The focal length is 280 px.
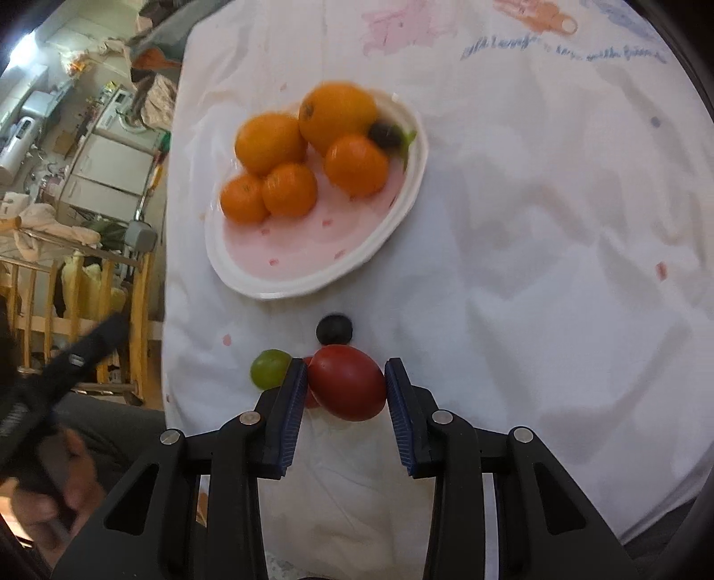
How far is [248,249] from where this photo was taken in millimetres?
216

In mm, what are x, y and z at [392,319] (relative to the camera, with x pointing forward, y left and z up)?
(158, -27, -13)

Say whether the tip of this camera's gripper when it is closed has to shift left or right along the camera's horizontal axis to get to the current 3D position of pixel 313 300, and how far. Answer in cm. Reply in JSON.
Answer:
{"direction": "left", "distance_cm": 2.3}

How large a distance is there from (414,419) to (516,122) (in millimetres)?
185

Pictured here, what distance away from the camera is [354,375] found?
10.9 cm

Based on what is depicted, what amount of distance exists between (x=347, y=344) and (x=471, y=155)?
0.144 metres

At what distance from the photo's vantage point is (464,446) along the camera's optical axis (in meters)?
0.063

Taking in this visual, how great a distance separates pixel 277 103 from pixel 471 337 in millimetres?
295

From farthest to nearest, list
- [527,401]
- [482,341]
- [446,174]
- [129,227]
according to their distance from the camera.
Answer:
[129,227] → [446,174] → [482,341] → [527,401]

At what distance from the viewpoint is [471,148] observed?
0.144 meters

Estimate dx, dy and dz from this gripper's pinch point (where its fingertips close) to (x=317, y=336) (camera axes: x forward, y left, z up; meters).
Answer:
(0.043, 0.019, 0.012)

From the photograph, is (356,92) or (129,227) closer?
(356,92)

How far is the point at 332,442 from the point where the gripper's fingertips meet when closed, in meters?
0.062

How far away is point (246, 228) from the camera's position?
225 mm

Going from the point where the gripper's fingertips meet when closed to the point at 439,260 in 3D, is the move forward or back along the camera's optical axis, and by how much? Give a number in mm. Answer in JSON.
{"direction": "forward", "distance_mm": 21}

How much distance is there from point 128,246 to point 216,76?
1910 mm

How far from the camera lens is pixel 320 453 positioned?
156 millimetres

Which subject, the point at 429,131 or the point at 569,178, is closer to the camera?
the point at 569,178

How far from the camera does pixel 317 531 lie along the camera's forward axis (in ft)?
0.446

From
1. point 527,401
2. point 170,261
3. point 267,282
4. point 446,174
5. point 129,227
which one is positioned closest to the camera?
point 527,401

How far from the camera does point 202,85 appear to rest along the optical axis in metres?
0.294

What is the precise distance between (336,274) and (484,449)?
0.113m

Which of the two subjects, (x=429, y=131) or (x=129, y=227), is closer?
(x=429, y=131)

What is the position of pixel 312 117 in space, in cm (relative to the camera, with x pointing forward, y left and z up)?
(16.3, 2.4, 12.7)

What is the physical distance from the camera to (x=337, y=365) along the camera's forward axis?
0.366 feet

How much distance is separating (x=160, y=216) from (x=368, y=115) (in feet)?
6.399

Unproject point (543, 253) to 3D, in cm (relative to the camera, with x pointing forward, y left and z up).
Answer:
(12.0, -10.7, 2.4)
